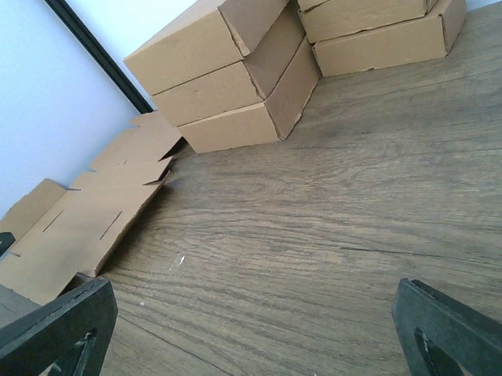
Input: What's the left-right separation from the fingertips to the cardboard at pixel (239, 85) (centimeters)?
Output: 1.9 left
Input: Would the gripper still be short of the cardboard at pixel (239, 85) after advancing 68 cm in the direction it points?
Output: No.
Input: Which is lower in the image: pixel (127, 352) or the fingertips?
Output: Pixel (127, 352).
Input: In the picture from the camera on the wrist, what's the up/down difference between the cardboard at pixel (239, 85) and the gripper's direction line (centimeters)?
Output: 2.4 up
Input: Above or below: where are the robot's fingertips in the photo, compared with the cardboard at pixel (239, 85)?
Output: Below.
